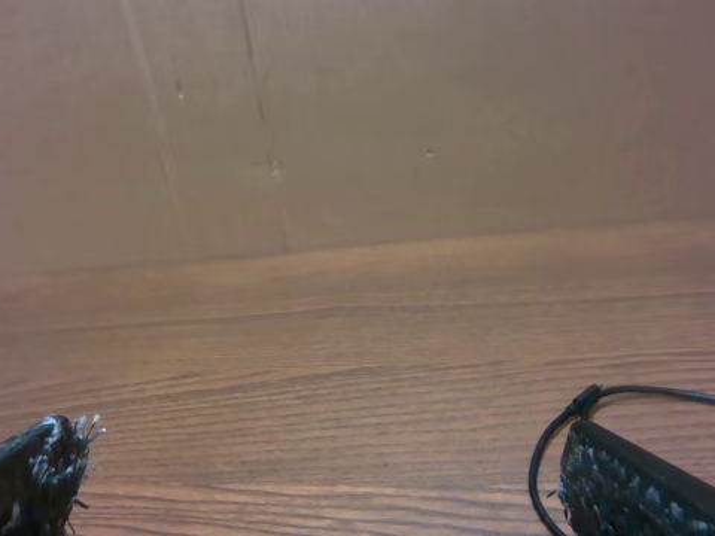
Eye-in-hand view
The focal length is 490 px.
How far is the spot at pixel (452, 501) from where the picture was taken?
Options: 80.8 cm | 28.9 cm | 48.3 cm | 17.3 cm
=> 28.9 cm
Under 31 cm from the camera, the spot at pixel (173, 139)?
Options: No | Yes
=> No
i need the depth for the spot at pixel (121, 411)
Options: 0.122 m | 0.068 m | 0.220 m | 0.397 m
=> 0.397 m
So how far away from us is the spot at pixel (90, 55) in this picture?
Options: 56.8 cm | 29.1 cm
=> 56.8 cm
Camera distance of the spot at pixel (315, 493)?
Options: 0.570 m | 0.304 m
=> 0.304 m
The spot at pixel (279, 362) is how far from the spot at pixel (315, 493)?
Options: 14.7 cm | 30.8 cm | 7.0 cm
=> 14.7 cm
